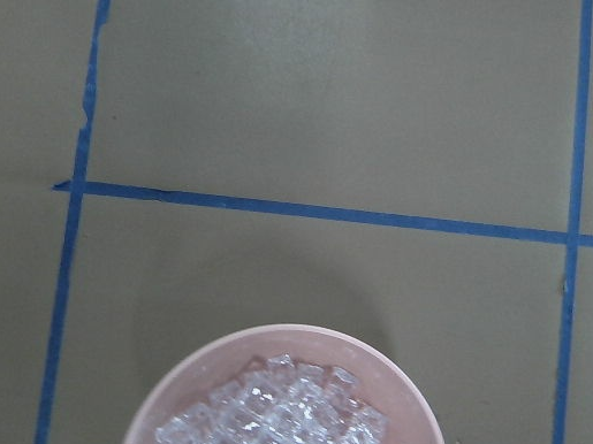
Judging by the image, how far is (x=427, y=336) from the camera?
0.43 m

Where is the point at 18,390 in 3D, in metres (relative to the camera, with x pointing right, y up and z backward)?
(-0.209, -0.127, -0.391)

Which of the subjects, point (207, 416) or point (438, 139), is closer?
point (207, 416)

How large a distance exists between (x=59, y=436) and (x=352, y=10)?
409 mm

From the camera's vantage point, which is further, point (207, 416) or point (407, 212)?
point (407, 212)

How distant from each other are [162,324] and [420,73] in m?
0.29

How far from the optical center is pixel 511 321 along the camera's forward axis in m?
0.44

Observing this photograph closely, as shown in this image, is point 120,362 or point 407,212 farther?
point 407,212

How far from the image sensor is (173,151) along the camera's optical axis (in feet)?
1.38

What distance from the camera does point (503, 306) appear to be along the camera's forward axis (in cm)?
44.2

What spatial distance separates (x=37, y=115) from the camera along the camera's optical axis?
16.08 inches

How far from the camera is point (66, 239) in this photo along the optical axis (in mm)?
404

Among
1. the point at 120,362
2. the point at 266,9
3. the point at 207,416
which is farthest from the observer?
the point at 266,9

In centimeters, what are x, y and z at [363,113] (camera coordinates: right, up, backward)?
(5.5, 8.9, -44.1)

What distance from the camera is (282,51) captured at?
0.44 m

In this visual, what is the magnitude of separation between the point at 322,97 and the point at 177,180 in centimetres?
13.6

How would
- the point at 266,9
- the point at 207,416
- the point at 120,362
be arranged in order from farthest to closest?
the point at 266,9 → the point at 120,362 → the point at 207,416

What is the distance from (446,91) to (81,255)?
12.75 inches

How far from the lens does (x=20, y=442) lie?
388 mm

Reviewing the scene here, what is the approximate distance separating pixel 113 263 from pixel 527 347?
340 mm

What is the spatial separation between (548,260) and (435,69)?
184mm

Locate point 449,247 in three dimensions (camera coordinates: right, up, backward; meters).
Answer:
(0.125, -0.021, -0.441)

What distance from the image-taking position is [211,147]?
16.66 inches
